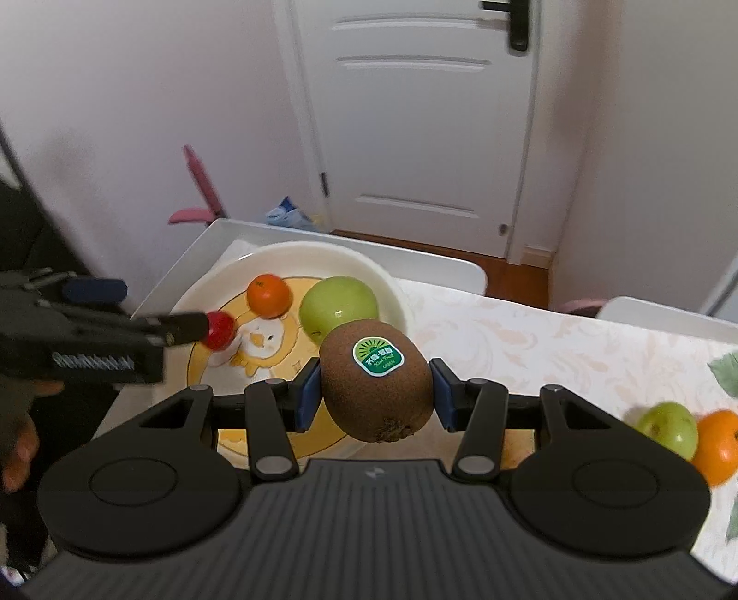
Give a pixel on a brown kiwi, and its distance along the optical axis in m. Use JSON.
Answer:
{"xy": [376, 383], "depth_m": 0.116}

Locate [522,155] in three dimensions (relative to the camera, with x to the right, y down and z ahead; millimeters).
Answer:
(482, -422, 980)

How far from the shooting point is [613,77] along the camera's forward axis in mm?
571

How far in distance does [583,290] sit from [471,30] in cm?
78.4

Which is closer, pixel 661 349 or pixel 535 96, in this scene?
pixel 661 349

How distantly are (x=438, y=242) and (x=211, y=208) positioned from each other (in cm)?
105.9

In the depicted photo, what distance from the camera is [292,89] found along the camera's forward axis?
1056mm

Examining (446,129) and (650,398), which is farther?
(446,129)

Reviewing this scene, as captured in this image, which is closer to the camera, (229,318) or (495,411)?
(495,411)

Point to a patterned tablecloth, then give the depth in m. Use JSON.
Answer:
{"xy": [530, 341], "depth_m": 0.245}

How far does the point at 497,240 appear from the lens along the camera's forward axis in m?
1.278

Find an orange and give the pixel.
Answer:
(719, 445)

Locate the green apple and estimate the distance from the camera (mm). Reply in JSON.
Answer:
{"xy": [339, 300], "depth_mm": 223}

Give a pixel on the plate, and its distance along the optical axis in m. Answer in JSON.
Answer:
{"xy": [322, 251], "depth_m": 0.288}

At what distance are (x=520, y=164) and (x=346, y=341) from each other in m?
1.091

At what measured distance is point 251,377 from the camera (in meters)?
0.242

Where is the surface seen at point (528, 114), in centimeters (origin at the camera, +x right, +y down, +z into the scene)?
(46.9, -52.0, 87.2)

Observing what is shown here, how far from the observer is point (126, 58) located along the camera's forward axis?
47.3cm

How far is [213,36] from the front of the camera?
0.674 meters

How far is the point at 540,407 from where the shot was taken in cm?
8.1

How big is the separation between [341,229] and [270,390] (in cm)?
146.8

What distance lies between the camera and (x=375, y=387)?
0.379 ft
